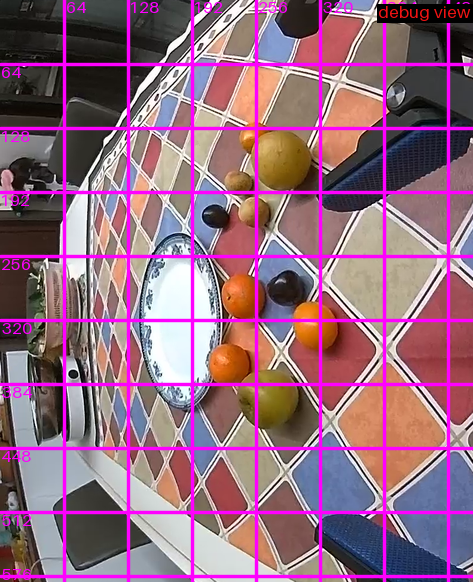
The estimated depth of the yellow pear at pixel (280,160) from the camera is 268 millimeters.
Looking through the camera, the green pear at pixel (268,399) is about 269 millimeters away.
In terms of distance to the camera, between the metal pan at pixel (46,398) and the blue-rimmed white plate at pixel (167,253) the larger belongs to the metal pan.
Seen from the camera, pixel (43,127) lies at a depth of 1756 millimeters.
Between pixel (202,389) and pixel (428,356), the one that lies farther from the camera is pixel (202,389).
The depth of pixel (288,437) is 298 millimeters.
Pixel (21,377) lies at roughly 1790 millimeters from the camera.
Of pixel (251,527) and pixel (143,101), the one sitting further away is pixel (143,101).
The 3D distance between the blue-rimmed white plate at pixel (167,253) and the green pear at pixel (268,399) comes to 270 millimeters.
